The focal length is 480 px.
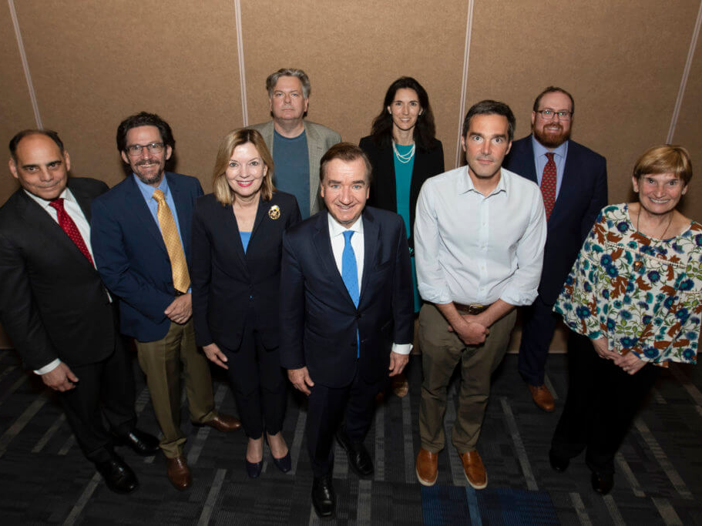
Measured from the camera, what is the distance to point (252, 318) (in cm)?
231

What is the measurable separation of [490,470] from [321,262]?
1.68 m

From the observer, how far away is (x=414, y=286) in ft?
10.3

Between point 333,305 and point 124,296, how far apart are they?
109 cm

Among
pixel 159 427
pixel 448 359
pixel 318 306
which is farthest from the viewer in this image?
pixel 159 427

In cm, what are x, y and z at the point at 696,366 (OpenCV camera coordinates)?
(266, 80, 366)

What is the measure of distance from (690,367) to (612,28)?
2.54m

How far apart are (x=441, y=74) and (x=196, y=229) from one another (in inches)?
74.2

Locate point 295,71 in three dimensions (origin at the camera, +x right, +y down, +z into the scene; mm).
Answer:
(-339, -1173, 2918)

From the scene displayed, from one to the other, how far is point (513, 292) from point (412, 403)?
128 centimetres

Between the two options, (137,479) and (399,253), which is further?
(137,479)

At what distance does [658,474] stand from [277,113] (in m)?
3.02

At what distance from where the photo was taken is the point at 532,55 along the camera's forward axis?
3021 millimetres

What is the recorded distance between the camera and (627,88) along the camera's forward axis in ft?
10.1

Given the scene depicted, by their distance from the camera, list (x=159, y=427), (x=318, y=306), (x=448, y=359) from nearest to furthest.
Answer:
(x=318, y=306)
(x=448, y=359)
(x=159, y=427)

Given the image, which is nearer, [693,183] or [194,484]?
[194,484]

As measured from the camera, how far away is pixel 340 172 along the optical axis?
1930 mm

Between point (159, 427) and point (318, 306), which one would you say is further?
point (159, 427)

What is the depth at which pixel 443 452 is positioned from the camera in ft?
9.35

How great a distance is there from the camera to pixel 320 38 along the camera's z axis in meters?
3.01

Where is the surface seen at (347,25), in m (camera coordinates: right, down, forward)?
(-0.02, -1.49, 2.98)

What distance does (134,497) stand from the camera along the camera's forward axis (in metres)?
2.59

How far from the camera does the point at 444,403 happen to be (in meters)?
2.63
